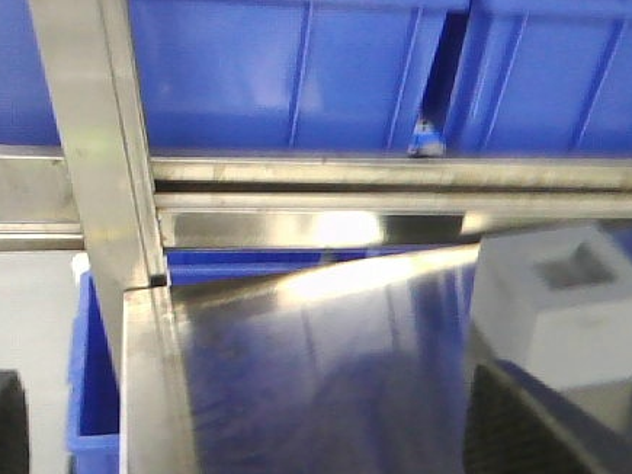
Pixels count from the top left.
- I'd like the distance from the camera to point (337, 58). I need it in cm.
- 66.1 cm.
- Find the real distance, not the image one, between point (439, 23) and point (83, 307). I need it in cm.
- 65.7 cm.
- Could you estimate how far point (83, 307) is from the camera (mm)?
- 1033 mm.
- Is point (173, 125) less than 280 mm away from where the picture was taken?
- No.
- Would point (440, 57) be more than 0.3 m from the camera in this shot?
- Yes.
